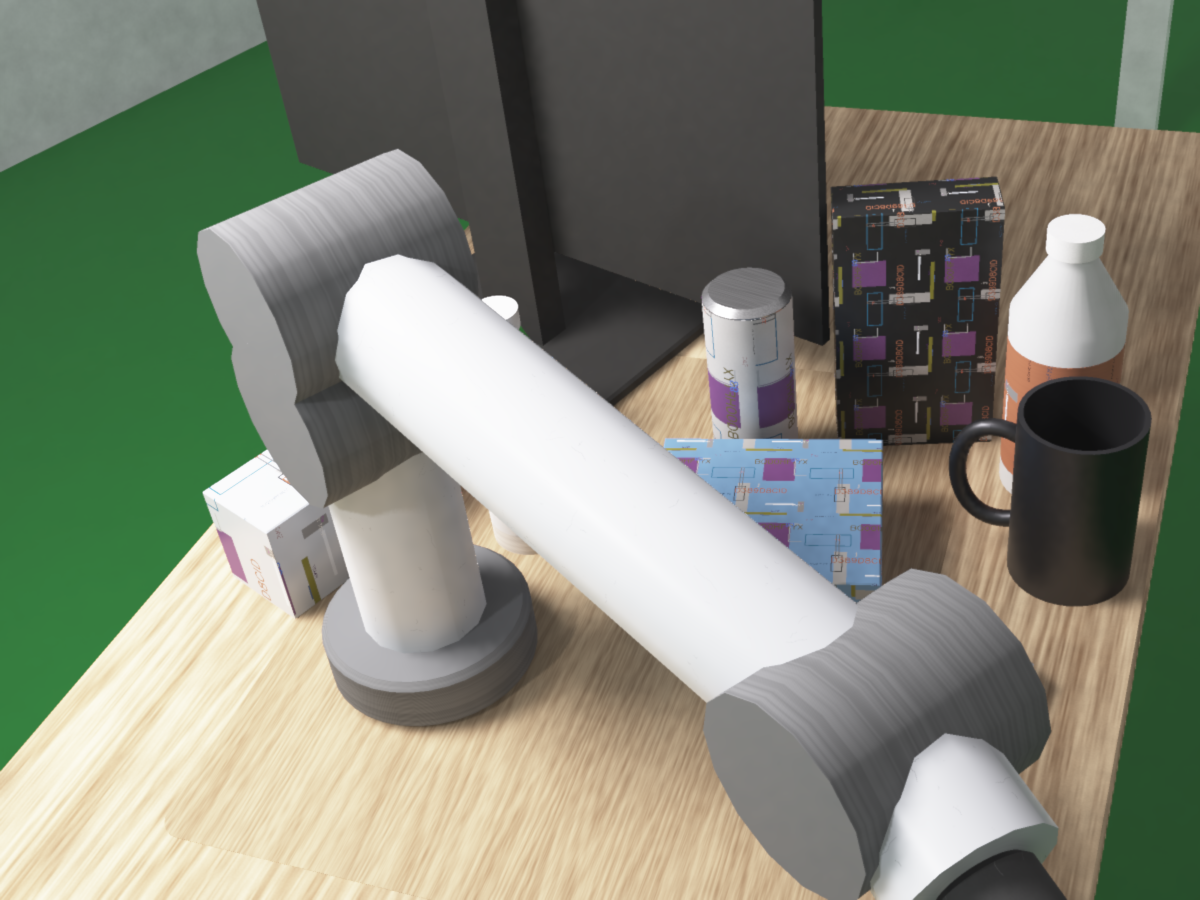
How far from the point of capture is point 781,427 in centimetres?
92.2

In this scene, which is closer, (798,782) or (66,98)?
(798,782)

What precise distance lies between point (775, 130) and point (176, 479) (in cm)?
147.5

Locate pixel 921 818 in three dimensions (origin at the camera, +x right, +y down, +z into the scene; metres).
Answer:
(0.114, 0.130, 0.533)

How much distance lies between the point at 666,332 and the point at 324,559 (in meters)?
0.31

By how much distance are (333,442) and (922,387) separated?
0.40 meters

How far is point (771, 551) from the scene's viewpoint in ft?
1.97

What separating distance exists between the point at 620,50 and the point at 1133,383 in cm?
39.9

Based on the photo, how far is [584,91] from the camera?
949 millimetres

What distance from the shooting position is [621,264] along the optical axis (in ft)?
3.34

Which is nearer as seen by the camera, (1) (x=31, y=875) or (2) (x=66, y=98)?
(1) (x=31, y=875)

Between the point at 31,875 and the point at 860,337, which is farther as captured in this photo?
the point at 860,337

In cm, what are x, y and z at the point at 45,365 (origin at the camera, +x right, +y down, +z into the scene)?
(-88.9, -13.5, 241.7)

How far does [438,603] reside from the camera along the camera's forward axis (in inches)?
31.66

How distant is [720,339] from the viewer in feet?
2.90

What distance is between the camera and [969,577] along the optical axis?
867mm

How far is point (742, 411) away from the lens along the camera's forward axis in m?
0.91
